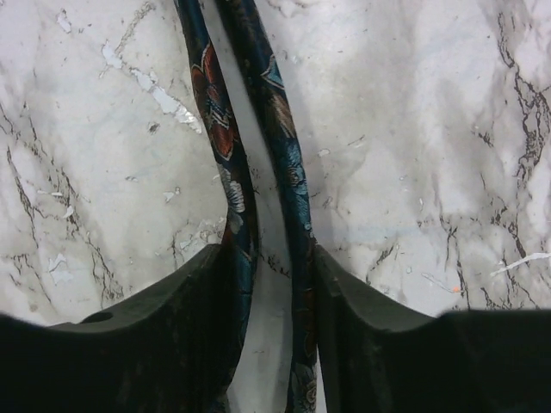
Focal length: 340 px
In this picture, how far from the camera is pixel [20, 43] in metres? About 0.146 m from the camera.
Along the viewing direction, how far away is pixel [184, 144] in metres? It's about 0.148 m away.
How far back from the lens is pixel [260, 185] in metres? 0.149 m or so.
